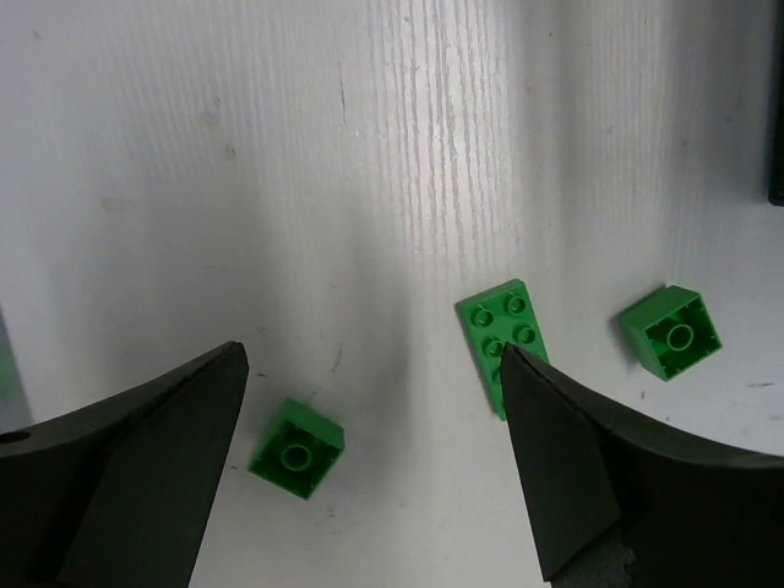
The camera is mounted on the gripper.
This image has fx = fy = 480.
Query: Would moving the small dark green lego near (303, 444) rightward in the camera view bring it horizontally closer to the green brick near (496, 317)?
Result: yes
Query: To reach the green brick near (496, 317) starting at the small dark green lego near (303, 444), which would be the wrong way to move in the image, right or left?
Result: left
